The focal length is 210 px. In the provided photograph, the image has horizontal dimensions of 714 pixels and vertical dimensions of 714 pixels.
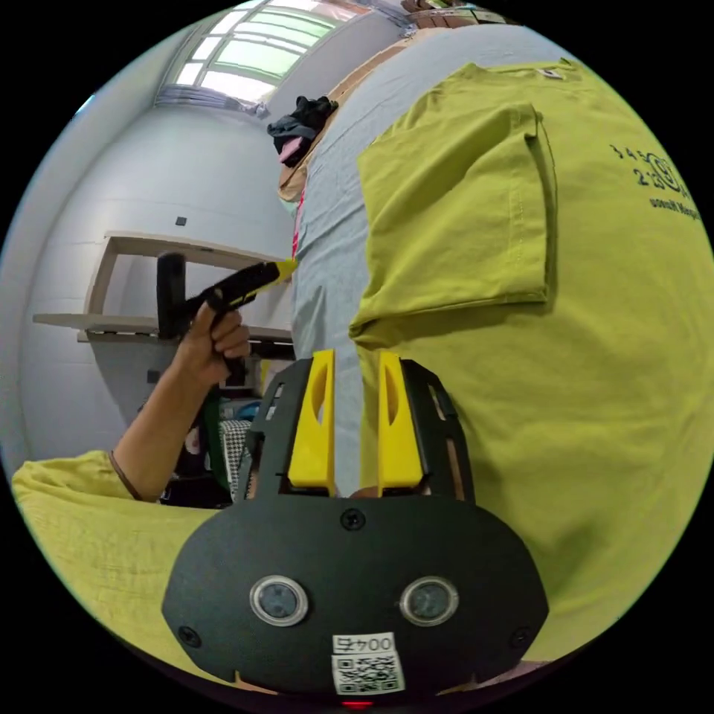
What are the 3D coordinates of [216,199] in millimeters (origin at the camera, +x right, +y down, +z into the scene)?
(-1455, -1683, 1455)

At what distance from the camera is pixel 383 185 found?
0.614ft

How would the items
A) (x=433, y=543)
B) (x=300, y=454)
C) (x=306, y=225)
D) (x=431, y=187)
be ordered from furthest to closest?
(x=306, y=225) > (x=431, y=187) > (x=300, y=454) > (x=433, y=543)

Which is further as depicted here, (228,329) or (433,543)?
(228,329)

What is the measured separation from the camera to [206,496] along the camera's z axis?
1.050 m

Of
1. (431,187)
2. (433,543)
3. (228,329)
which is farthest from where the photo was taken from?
(228,329)

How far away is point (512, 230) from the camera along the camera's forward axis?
102 mm

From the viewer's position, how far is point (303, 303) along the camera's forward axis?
1.124 feet

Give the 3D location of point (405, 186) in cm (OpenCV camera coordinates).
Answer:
(4.8, -17.4, 15.9)

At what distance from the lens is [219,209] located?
1.492 metres

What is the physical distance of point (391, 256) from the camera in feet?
0.616

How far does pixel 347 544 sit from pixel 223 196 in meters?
2.698

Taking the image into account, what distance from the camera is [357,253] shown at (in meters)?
0.247

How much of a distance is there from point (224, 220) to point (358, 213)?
87.57 inches

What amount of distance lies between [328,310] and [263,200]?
2.517m

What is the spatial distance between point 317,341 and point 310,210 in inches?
11.51

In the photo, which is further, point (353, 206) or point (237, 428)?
point (237, 428)

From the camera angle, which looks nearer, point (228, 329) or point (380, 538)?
point (380, 538)

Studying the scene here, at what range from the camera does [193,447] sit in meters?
1.012

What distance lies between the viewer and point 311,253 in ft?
1.116

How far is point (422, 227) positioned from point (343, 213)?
177 mm

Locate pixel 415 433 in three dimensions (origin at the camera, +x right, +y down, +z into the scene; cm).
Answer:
(2.2, 2.7, 7.5)

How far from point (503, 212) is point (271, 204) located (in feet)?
8.691
